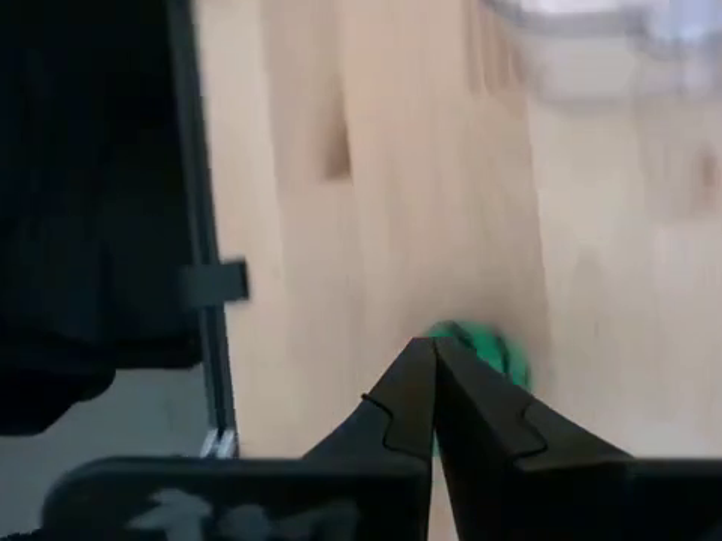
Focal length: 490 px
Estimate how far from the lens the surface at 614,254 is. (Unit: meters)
0.195

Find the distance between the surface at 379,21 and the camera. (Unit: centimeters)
22.1

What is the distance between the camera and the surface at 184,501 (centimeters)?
3.7

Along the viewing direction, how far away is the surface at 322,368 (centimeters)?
23.7

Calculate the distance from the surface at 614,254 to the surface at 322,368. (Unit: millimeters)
138

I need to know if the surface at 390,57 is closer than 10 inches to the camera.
Yep.

